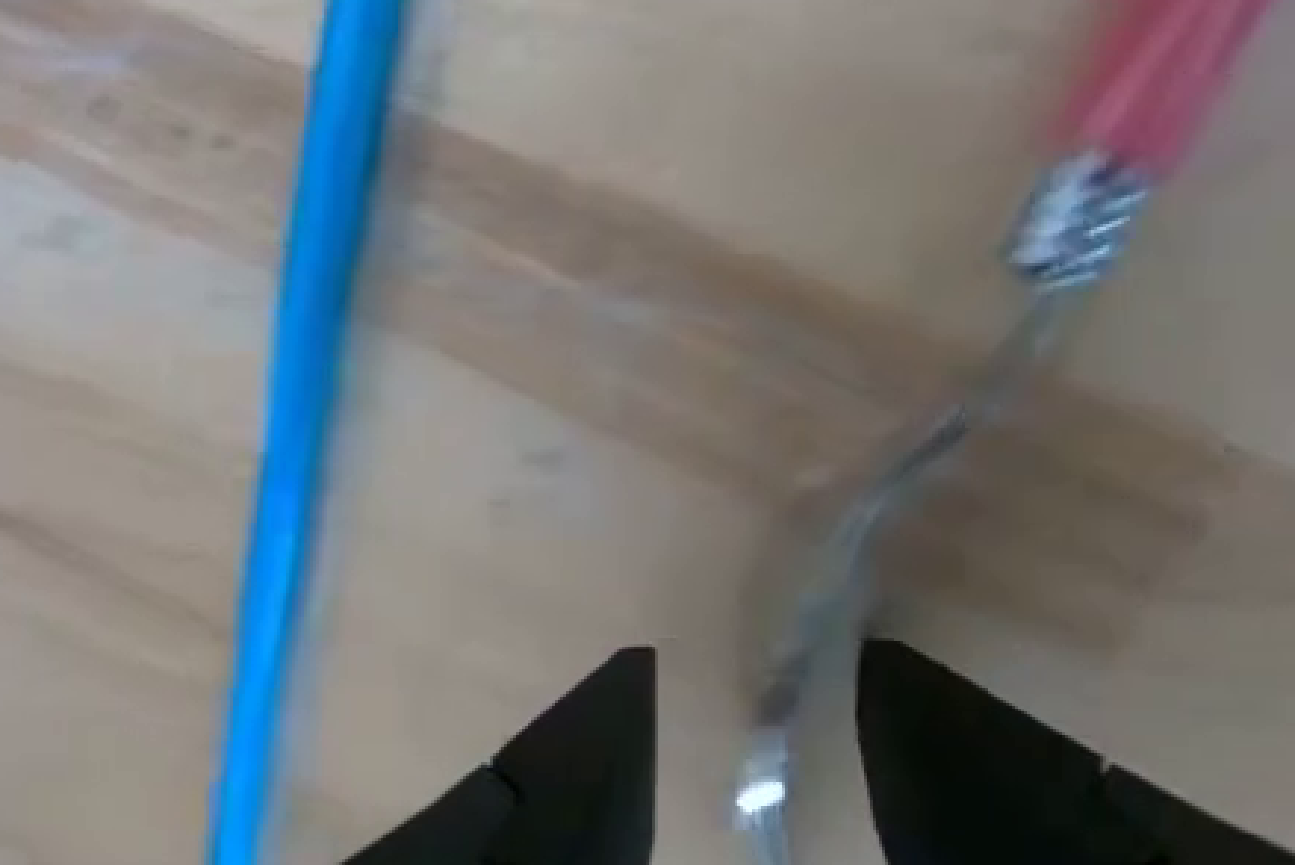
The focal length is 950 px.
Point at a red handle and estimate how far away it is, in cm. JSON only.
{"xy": [1184, 36], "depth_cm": 7.8}
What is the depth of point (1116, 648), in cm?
10.2
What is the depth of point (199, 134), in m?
0.104
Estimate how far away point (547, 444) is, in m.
0.108
